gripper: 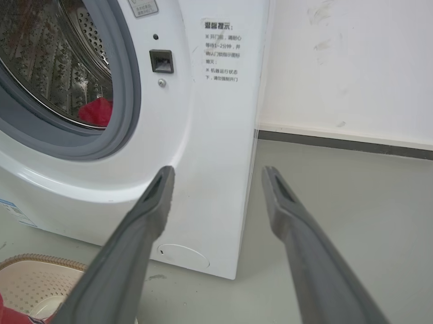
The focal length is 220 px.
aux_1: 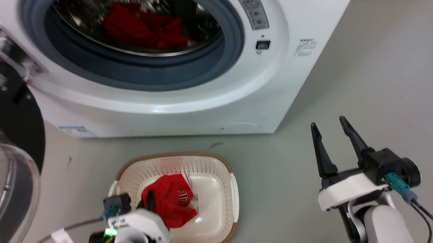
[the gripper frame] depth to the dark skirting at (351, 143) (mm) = 836
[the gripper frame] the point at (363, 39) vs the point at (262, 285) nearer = point at (262, 285)
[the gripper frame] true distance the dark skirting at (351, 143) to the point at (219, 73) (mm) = 817
